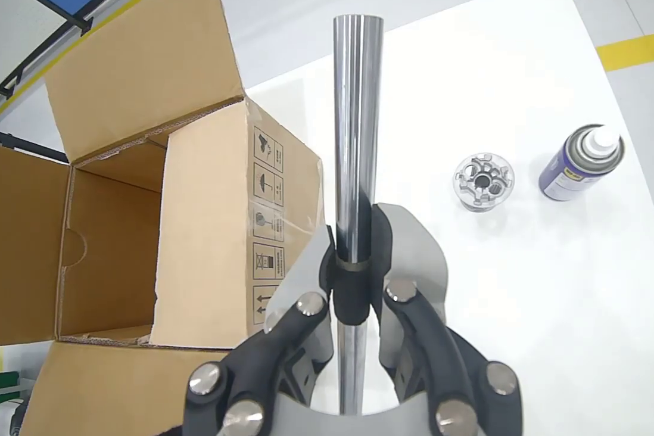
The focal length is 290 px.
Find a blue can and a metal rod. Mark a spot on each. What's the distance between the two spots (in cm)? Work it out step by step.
Blue can: pixel (591, 152), depth ≈ 22.6 cm
Metal rod: pixel (358, 36), depth ≈ 8.5 cm
Offset in the image plane ≈ 18.7 cm
Depth offset = 22.6 - 8.5 = 14.1 cm
Total distance = √(offset in the image plane² + depth offset²) = √(18.7² + 14.1²) = 23.4 cm
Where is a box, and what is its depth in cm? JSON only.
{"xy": [75, 233], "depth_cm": 35.2}
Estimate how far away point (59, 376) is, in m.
0.285
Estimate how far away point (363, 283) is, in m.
0.120
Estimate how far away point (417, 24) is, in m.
0.410
